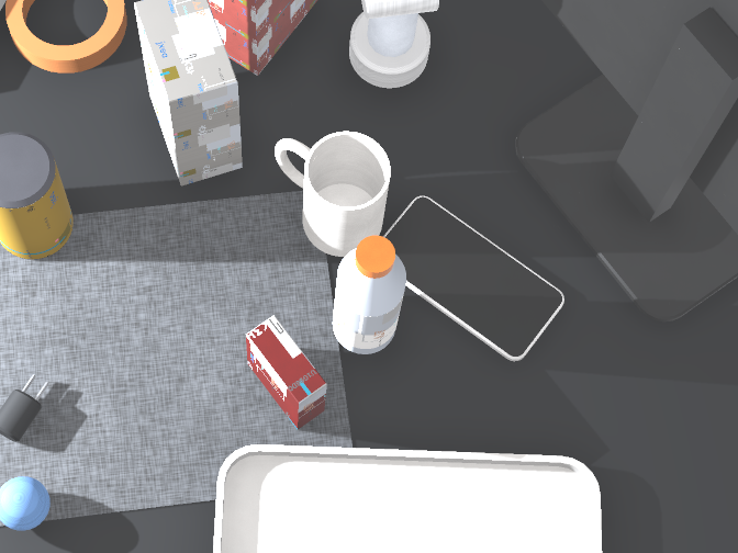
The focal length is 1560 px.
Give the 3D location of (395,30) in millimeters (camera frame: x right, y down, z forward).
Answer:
(23, -211, 1340)

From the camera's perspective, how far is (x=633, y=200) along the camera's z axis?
1372mm

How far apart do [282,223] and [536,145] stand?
0.775 feet

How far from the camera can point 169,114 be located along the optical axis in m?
1.245

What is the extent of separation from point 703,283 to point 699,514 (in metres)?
0.200

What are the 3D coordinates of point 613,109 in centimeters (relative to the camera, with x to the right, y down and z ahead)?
(21.9, -15.0, 140.7)

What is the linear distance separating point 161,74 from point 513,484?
43.8 cm

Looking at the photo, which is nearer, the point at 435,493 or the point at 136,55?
the point at 435,493

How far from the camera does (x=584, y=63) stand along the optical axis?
1.433 meters

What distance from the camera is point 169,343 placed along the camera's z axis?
4.323ft

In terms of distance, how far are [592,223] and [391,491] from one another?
0.297 metres

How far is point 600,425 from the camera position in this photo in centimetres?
131.5

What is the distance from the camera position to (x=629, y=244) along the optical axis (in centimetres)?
136.2

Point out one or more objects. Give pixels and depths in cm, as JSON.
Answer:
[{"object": "mug", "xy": [340, 182], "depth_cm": 137.0}, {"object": "phone", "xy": [472, 279], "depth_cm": 134.5}, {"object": "ball", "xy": [22, 503], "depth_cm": 122.2}, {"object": "box", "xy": [286, 372], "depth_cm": 122.9}]

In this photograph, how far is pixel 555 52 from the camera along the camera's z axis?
1.435 m

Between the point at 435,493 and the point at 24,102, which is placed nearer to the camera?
the point at 435,493

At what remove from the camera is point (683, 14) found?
1178 mm
